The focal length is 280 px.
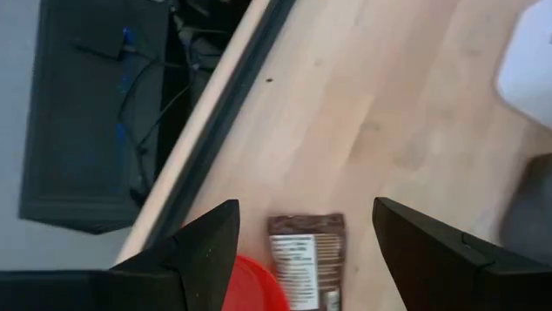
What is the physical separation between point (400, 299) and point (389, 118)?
0.595 feet

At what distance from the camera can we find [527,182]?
307mm

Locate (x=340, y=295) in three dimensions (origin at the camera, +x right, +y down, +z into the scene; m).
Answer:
(0.058, 0.125, 0.249)

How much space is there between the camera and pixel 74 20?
0.536 meters

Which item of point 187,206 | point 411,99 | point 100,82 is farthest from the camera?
point 100,82

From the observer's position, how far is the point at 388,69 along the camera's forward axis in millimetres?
283

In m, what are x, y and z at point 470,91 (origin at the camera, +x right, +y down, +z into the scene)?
(0.213, -0.069, 0.304)

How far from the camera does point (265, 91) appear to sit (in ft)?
0.833

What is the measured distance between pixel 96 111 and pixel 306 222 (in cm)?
49.3

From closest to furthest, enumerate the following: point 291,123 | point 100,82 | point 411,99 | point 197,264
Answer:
point 197,264
point 291,123
point 411,99
point 100,82

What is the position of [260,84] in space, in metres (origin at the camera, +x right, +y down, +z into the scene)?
(-0.014, -0.063, 0.253)

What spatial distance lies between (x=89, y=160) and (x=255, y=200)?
0.438m

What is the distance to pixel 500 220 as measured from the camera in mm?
308

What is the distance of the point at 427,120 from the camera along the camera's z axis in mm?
291

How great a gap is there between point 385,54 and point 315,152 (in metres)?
0.124

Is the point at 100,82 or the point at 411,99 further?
the point at 100,82

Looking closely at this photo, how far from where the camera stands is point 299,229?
24.4 cm

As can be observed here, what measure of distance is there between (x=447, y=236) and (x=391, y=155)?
223 mm

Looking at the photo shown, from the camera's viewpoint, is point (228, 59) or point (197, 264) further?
point (228, 59)

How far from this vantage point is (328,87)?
268 millimetres

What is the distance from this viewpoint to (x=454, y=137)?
0.980 ft

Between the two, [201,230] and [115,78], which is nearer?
[201,230]

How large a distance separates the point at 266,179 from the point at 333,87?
0.354 ft
